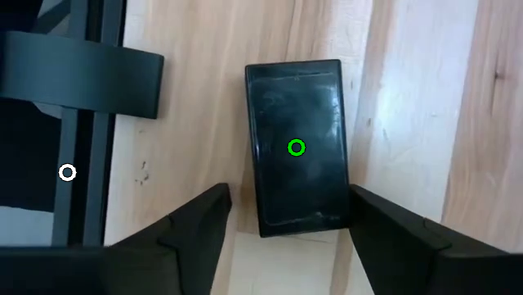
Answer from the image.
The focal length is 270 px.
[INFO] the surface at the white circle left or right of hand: left
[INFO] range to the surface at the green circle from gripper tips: 28mm
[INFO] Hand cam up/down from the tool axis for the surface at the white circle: up
